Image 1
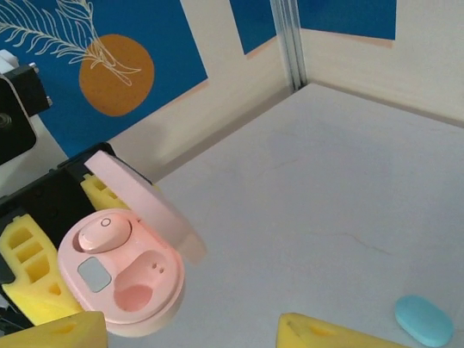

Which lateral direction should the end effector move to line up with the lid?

left

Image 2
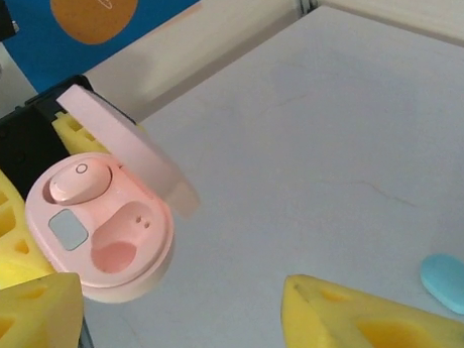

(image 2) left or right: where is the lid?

left

